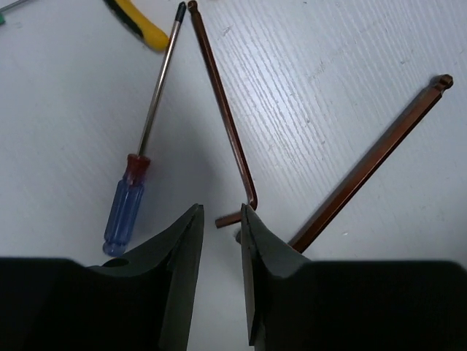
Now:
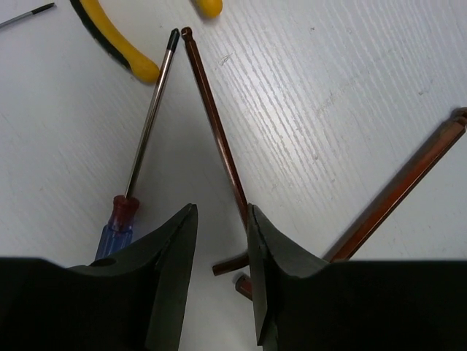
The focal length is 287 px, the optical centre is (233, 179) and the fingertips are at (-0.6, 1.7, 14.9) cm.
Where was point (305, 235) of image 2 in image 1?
[298, 192]
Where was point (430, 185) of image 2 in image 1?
[410, 147]
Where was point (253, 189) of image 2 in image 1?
[252, 149]
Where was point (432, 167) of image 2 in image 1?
[411, 129]
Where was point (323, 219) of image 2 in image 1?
[314, 177]
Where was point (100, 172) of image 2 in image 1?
[115, 133]
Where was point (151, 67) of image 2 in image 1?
[161, 36]
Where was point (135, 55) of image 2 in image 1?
[147, 26]
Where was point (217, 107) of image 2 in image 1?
[220, 74]
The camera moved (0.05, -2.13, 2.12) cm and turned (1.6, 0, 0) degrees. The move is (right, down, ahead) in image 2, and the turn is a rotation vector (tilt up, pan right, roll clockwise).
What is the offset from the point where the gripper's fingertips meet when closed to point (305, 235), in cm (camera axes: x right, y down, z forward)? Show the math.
In image 1: (298, 192)
Lens distortion: small
Without the rotation = (298, 192) rotated by (-1.6, 0, 0) degrees = (298, 200)
Disparity in y = 200 - 235 = -35 px
Pixels from centre = 200 - 179 = 21 px
Depth = (focal length × move down - pixels from centre × move ahead) / disparity = (287 × (-2.13) - 21 × 2.12) / (-35) = (-611.31 - 44.52) / (-35) = -655.83 / (-35) = 18.7 cm
Right of the camera = (x - centre x) × depth / focal length = (305 - 233) × 18.7 / 287 = 4.7 cm
Down from the camera = (y - centre y) × depth / focal length = (235 - 179) × 18.7 / 287 = 3.6 cm
Offset = (right, down, depth) - fingertips = (4.7, 3.6, 18.7) - (-0.6, 1.7, 14.9) = (5.3, 1.9, 3.8) cm
Between the fingers? no
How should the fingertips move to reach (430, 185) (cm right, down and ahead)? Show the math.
In image 1: (410, 147)
Lens distortion: small
Without the rotation = (410, 147) rotated by (-1.6, 0, 0) degrees = (410, 155)
Disparity in y = 155 - 185 = -30 px
Pixels from centre = 155 - 179 = -24 px
Depth = (focal length × move down - pixels from centre × move ahead) / disparity = (287 × (-2.13) - (-24) × 2.12) / (-30) = (-611.31 - (-50.88)) / (-30) = -560.43 / (-30) = 18.7 cm
Right of the camera ≈ 13.0 cm
Down from the camera ≈ 0.4 cm
Offset = (right, down, depth) - fingertips = (13.0, 0.4, 18.7) - (-0.6, 1.7, 14.9) = (13.6, -1.3, 3.8) cm
Between the fingers? no
